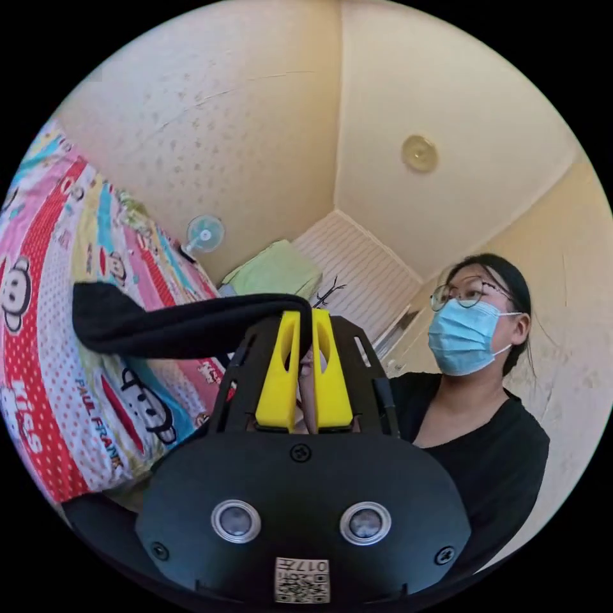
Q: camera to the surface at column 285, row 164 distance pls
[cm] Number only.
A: 141.9
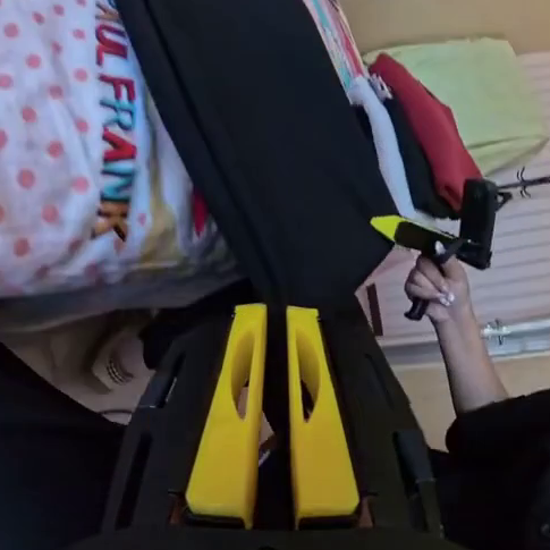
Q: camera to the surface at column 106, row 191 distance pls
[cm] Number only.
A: 13.3
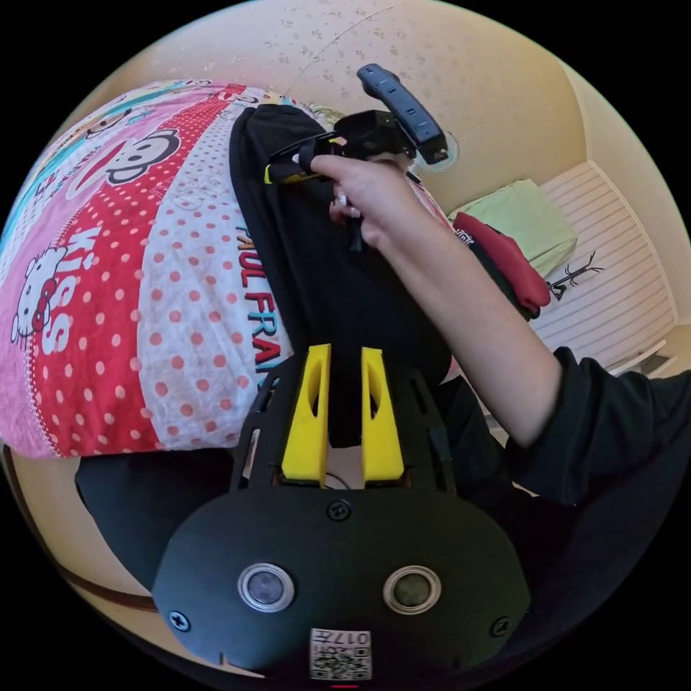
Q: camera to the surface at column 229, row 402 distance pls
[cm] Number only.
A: 11.0
